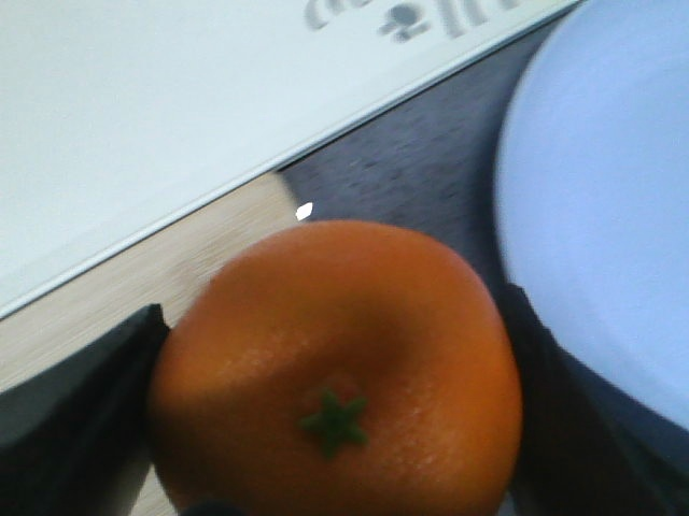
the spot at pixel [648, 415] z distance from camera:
7.6 cm
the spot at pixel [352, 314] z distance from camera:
8.9 cm
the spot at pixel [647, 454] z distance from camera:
7.0 cm
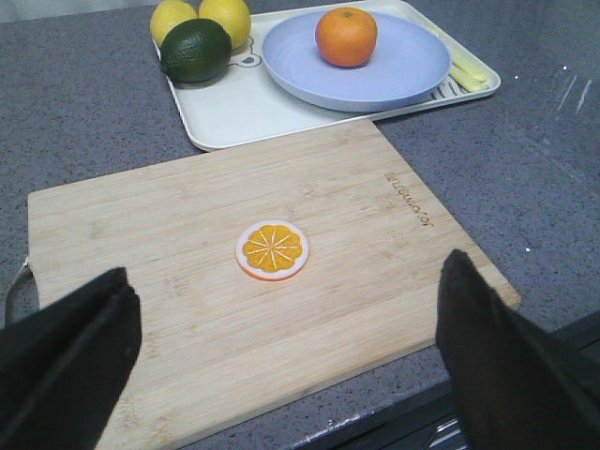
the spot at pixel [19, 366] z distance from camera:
6.7 cm
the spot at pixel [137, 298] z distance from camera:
10.2 cm
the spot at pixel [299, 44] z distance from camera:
59.6 cm
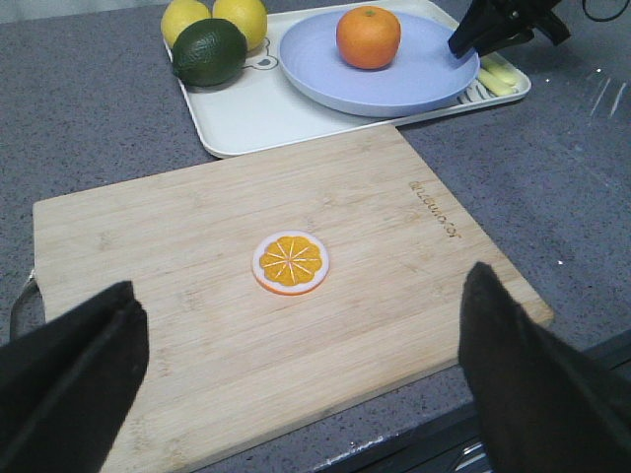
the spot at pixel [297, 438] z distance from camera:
28.5 cm
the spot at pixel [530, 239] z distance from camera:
40.2 cm
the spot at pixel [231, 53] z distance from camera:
50.6 cm
